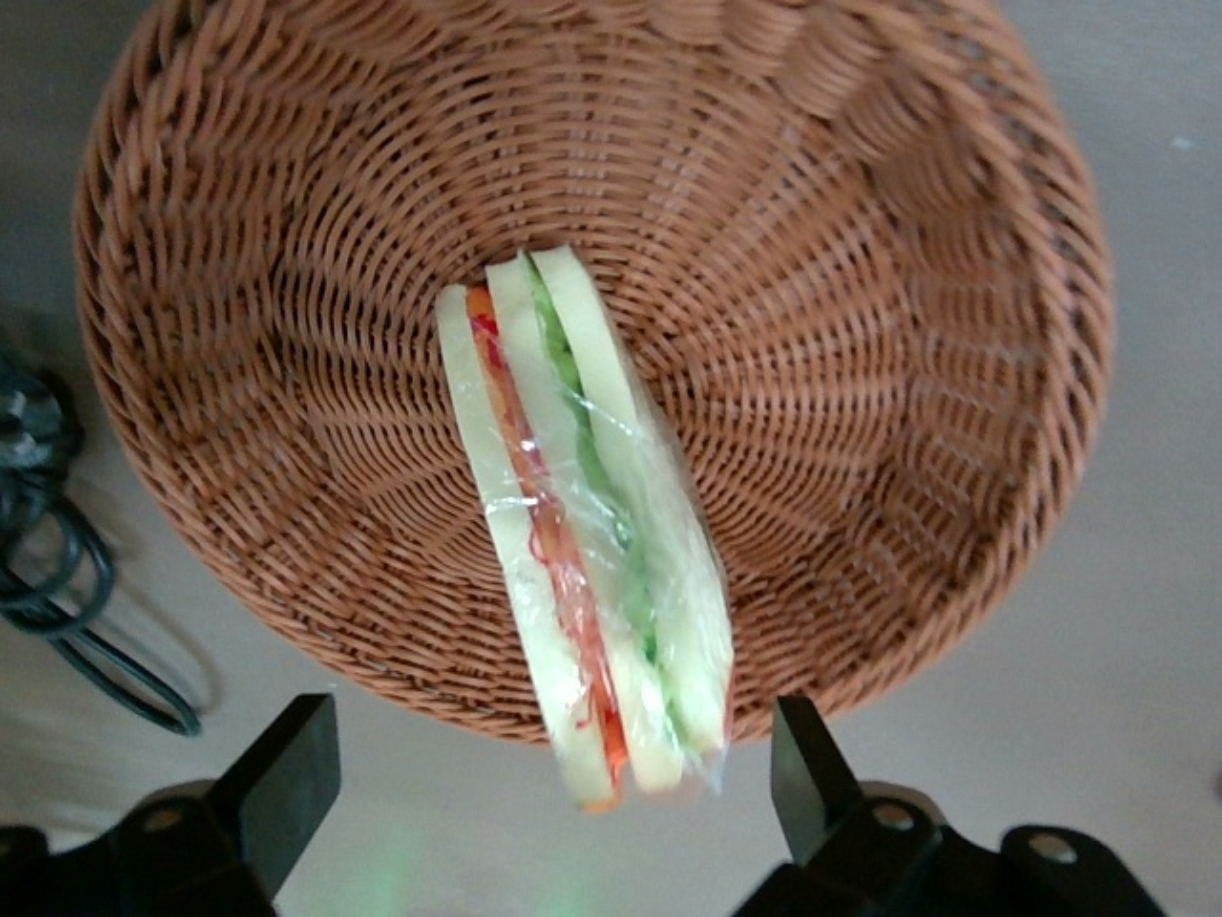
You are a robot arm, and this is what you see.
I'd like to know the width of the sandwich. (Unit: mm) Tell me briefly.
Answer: 57mm wide.
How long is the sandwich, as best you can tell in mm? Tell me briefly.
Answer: Probably 151mm.
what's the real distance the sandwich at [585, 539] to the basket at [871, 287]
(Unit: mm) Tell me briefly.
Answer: ~116mm
